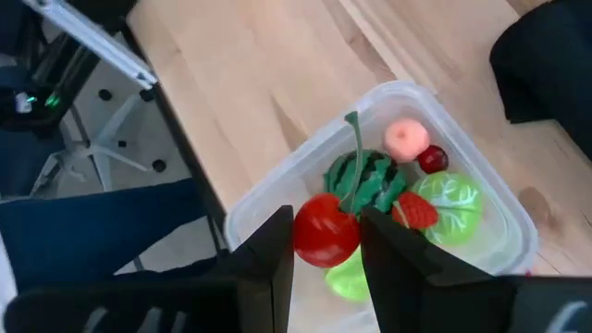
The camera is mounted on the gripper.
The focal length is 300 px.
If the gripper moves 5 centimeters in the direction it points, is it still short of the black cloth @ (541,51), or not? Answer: yes
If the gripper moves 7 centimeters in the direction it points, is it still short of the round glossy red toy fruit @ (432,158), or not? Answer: yes
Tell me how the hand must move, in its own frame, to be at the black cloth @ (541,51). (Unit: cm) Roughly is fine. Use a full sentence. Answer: The hand-frame displacement from the fingertips to the black cloth @ (541,51) is 13 centimeters to the right, 6 centimeters up and 10 centimeters forward.
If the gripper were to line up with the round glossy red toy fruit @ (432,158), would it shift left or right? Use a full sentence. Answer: With respect to the fingers, the round glossy red toy fruit @ (432,158) is located on the right.
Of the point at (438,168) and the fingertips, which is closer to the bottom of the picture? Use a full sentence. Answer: The fingertips are closer to the bottom edge than the point at (438,168).
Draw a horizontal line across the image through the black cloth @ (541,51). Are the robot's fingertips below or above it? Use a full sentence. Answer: In the image, the robot's fingertips are below the black cloth @ (541,51).
